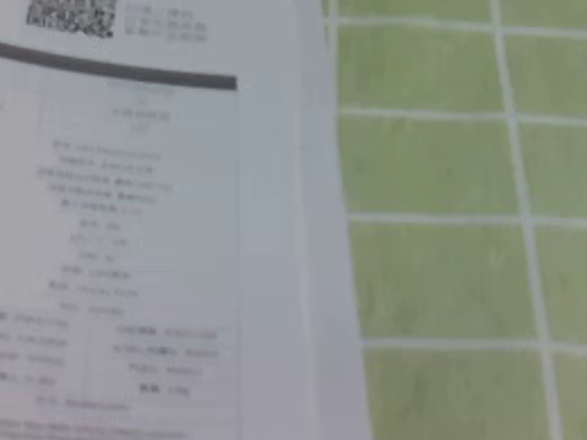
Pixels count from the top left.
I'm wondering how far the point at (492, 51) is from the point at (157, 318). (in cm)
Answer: 13.4 cm.
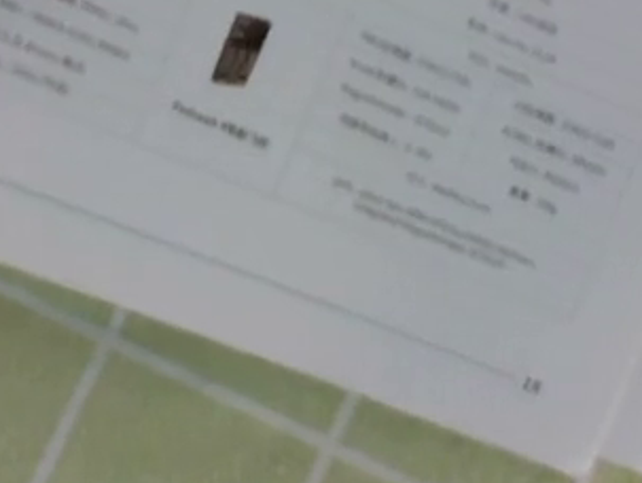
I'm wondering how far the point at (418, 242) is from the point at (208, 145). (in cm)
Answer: 4.6 cm.
